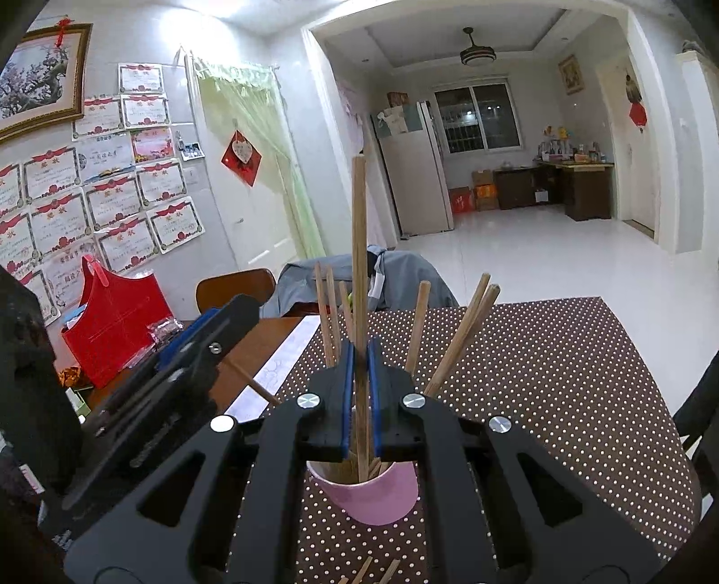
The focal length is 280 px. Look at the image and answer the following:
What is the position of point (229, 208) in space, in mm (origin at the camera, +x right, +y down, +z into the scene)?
(-736, -398, 1440)

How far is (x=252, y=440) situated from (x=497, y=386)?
13.19 inches

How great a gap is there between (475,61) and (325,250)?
2922mm

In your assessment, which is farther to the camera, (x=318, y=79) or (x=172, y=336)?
(x=318, y=79)

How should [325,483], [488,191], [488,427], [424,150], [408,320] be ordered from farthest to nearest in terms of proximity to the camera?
[488,191] > [424,150] > [408,320] > [325,483] > [488,427]

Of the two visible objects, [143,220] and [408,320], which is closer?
[408,320]

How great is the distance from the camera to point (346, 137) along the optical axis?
210.4 cm

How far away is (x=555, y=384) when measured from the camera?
0.893ft

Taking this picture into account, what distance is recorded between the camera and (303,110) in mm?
1909

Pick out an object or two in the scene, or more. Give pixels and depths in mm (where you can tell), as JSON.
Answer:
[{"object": "brown dotted mat", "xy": [562, 382], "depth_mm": 269}, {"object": "red box", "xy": [113, 328]}]

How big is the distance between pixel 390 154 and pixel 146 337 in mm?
3291

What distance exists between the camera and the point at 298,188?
2.096 m

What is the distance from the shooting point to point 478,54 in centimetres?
220.9

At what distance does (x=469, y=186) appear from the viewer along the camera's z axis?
4191 mm

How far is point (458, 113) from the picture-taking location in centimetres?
374.2

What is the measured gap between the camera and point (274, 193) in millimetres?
1953

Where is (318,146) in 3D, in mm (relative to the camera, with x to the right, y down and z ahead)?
(-311, -1032, 2011)

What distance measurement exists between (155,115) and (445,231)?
3.333m
